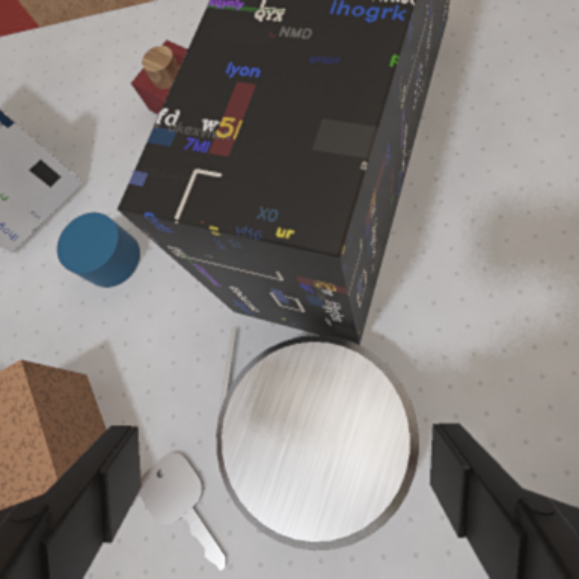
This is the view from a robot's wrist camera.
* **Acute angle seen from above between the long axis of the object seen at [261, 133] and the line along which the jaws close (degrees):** 72
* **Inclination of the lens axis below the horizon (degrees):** 69
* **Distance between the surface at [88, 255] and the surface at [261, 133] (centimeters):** 15.1
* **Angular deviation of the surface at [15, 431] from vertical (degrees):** 90
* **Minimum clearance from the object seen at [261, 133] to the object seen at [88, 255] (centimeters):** 6.6
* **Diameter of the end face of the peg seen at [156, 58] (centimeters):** 1.8
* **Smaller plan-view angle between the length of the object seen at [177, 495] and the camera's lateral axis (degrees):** 50
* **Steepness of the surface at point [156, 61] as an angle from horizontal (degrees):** 1
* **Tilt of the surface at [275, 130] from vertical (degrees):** 90
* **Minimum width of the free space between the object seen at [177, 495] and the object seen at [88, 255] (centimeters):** 9.9
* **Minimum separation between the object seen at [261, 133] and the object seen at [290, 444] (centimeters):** 0.4
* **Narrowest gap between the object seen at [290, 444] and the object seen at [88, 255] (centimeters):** 9.8
